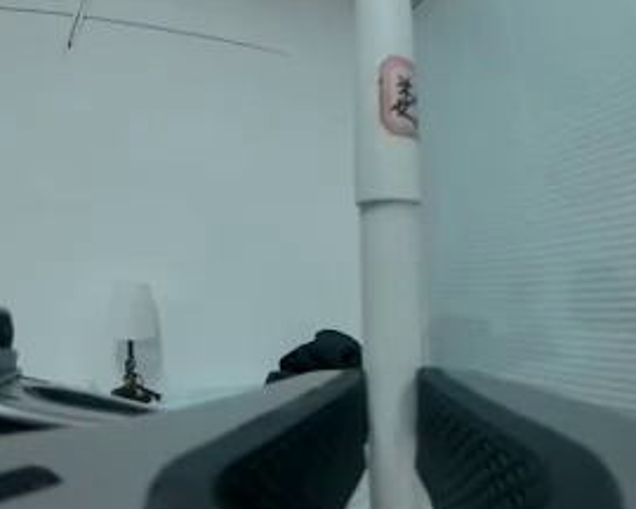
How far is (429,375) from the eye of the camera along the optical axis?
0.351ft

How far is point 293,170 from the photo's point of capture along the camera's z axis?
4.584ft

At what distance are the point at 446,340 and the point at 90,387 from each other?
3.905 ft

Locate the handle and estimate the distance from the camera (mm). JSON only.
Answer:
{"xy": [389, 170], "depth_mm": 110}

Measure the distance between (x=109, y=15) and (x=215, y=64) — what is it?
498 millimetres

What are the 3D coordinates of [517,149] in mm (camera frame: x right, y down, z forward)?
(539, -278, 838)

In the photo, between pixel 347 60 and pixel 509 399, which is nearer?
pixel 509 399

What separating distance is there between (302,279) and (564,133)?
101.7 cm

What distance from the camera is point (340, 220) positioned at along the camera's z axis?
144.2 centimetres

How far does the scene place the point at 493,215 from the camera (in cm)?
93.6

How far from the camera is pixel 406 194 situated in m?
0.110

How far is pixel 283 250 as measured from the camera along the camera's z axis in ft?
4.472

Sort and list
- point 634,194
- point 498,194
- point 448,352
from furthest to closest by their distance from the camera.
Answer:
1. point 448,352
2. point 498,194
3. point 634,194

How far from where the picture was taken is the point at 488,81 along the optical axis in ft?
2.989

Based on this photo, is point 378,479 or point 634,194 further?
point 634,194

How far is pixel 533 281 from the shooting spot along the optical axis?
0.814 metres

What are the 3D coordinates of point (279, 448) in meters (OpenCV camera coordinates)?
(-0.010, 0.045, 0.081)

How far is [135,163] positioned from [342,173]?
0.796m
